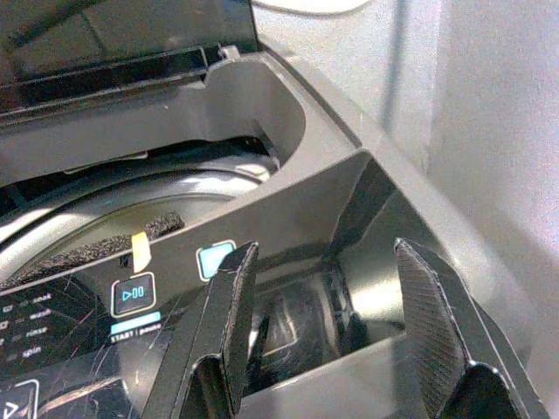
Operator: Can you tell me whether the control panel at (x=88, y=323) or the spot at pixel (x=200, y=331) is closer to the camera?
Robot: the spot at pixel (x=200, y=331)
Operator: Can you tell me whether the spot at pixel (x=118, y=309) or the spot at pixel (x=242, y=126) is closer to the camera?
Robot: the spot at pixel (x=118, y=309)
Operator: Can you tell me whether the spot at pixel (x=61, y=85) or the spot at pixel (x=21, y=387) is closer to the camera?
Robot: the spot at pixel (x=21, y=387)
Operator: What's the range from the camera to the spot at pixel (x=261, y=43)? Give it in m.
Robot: 0.399 m
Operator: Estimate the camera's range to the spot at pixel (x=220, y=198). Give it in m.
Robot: 0.451 m
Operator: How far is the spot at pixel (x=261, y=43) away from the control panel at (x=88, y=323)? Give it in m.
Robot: 0.348 m
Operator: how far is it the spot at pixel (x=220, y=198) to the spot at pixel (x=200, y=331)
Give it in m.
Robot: 0.384 m
